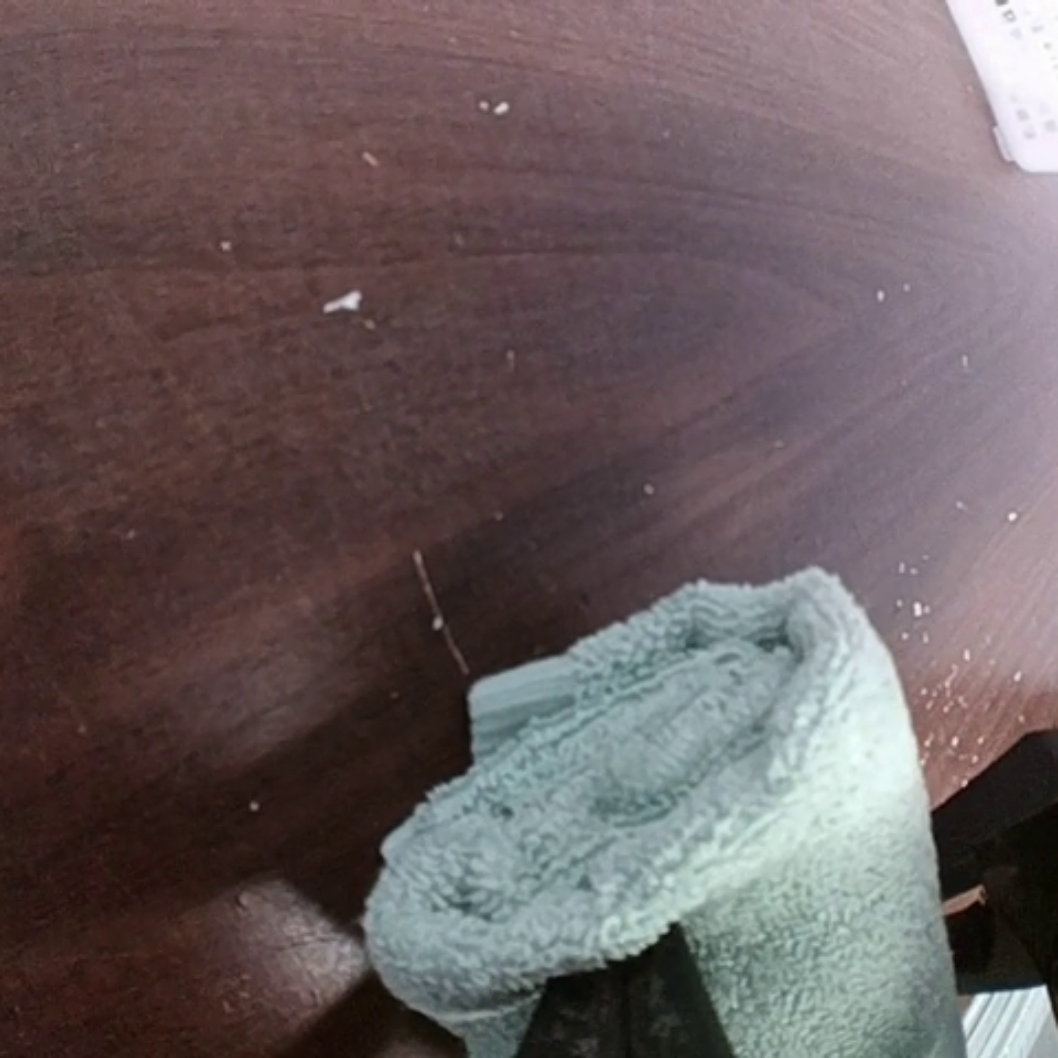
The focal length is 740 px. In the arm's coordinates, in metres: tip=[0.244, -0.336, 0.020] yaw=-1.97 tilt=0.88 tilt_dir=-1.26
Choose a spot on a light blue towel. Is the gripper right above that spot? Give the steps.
Light blue towel: pixel (702, 770)
Going straight down, the gripper lands at: (624, 936)
Gap right in the picture ~ -0.005 m (measured parallel to the ground, though from here the point appears right of the landing spot)
Gap up in the picture ~ 0.028 m
Picture right, in the arm's axes = (cos(yaw), sin(yaw)) = (cos(-1.97), sin(-1.97)) = (-0.389, -0.921)
Picture up, in the arm's axes = (-sin(yaw), cos(yaw)) = (0.921, -0.389)
Move = gap right * picture right + gap up * picture up = -0.005 * (-0.389, -0.921) + 0.028 * (0.921, -0.389) = (0.028, -0.006) m
Goal = tip + move = (0.244, -0.336) + (0.028, -0.006) = (0.272, -0.342) m
Distance to move = sqrt(0.028**2 + (-0.006)**2) = 0.029 m
Lined up (within 0.02 m)? 0.029 >= 0.02, so no
